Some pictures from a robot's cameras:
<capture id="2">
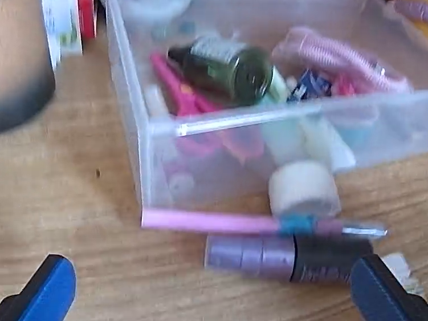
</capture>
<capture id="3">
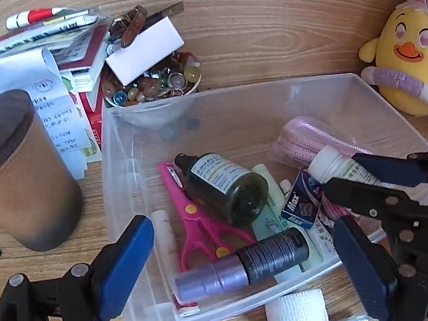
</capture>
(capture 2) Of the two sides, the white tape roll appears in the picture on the right.
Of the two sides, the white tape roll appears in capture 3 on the right.
